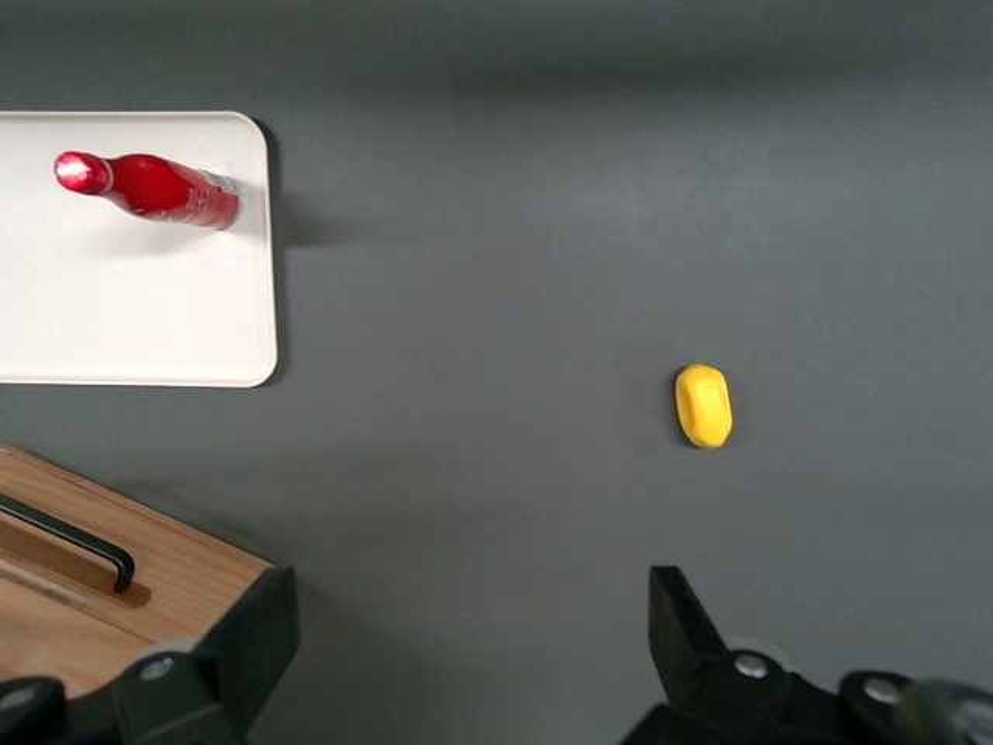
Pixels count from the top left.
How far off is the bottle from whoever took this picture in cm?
approximately 45.7 centimetres

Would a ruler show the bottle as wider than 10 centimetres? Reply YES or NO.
NO

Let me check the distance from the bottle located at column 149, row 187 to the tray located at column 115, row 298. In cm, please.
approximately 20.5 centimetres

